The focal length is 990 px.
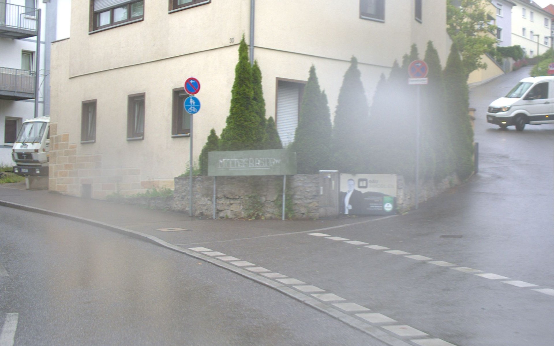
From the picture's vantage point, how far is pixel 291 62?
24.2m

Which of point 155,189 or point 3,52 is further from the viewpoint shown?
point 3,52

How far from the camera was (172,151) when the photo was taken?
25.8 metres

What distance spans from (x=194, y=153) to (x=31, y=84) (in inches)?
657

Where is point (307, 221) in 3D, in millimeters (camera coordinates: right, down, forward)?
(672, 1065, 20617)

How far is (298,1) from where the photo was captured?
2436 centimetres

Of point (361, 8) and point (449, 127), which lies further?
point (361, 8)

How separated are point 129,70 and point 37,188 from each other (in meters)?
6.41

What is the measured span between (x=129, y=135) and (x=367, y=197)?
368 inches

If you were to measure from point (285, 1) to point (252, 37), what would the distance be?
6.71 ft

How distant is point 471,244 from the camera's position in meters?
15.6

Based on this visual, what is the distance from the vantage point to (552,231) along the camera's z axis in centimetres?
1722

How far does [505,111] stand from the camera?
43.1 m

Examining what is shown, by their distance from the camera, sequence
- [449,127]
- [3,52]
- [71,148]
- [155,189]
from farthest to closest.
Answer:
[3,52], [71,148], [155,189], [449,127]

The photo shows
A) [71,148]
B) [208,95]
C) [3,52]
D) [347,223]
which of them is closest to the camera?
[347,223]

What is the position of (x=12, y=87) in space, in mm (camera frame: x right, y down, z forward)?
(-10334, -3218, 38919)

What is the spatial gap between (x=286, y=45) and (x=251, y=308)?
1469cm

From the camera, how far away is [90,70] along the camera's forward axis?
96.7 ft

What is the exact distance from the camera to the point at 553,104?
1684 inches

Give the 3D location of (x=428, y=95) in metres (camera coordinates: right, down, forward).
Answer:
(3.27, -1.56, 21.08)

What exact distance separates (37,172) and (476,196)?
17020 millimetres

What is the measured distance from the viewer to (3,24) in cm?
3860

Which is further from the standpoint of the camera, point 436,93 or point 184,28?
point 184,28
